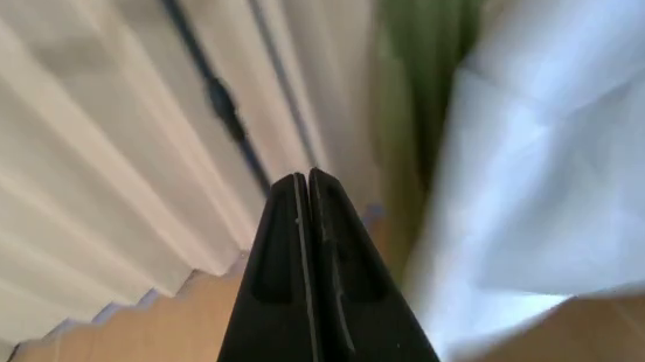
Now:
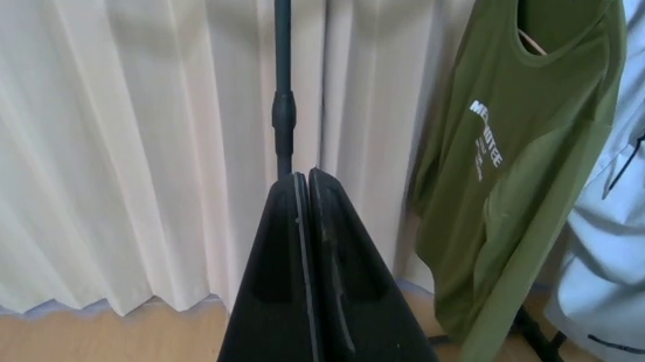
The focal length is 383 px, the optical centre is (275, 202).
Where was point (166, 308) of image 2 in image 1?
[208, 278]
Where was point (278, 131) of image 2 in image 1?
[222, 118]
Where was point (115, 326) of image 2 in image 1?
[170, 307]
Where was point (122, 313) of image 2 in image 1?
[172, 294]
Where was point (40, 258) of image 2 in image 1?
[82, 275]
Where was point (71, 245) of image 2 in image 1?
[102, 257]
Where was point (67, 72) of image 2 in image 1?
[21, 114]
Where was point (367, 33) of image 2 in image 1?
out of view
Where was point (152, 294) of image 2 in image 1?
[191, 269]
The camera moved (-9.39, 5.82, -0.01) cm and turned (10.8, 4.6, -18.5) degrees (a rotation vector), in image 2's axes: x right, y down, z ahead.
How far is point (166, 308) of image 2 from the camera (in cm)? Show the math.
Same point in image 1: (208, 278)
Lens distortion: small
With the camera's turn undone = (208, 278) rotated by (-10.8, -4.6, 18.5) degrees = (137, 325)
Disparity in x = 137 − 166 = -29 px
Pixels from centre = 137 − 275 = -138 px
Depth = (focal length × move right − pixels from centre × move ahead) / disparity = (383 × (-9.39) − (-138) × (-0.01)) / (-29) = (-3596.37 − 1.38) / (-29) = -3597.75 / (-29) = 124.1 cm
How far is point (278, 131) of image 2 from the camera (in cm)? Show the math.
Same point in image 1: (222, 118)
Lens distortion: small
With the camera's turn undone = (222, 118) rotated by (-10.8, -4.6, 18.5) degrees = (210, 173)
Disparity in x = 210 − 278 = -68 px
Pixels from centre = 210 − 275 = -65 px
Depth = (focal length × move right − pixels from centre × move ahead) / disparity = (383 × (-9.39) − (-65) × (-0.01)) / (-68) = (-3596.37 − 0.65) / (-68) = -3597.02 / (-68) = 52.9 cm
